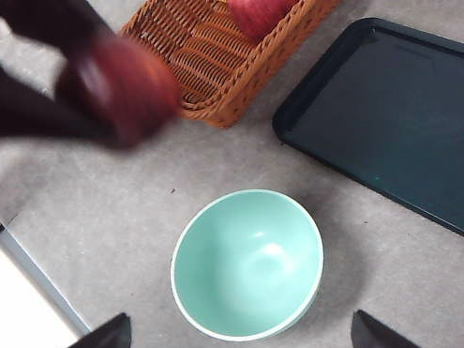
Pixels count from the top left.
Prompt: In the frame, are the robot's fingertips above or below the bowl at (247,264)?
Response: Below.

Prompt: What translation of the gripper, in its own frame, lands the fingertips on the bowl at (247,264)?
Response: 0.2 inches to the right, then 3.8 inches down, then 9.0 inches forward.

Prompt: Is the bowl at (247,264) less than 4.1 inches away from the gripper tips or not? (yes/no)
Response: No.

